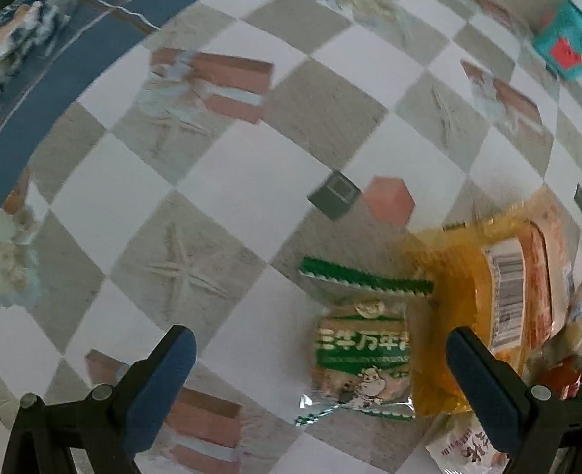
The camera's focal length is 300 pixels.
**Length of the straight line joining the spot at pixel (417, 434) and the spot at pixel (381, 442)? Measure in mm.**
approximately 24 millimetres

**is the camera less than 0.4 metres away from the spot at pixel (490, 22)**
yes

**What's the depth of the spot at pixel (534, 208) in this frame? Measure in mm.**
approximately 140 millimetres

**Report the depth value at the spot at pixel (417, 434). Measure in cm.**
approximately 13.7 centimetres

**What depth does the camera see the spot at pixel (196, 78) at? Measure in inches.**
approximately 6.7 inches

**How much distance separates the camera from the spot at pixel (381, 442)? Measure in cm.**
approximately 13.5 centimetres

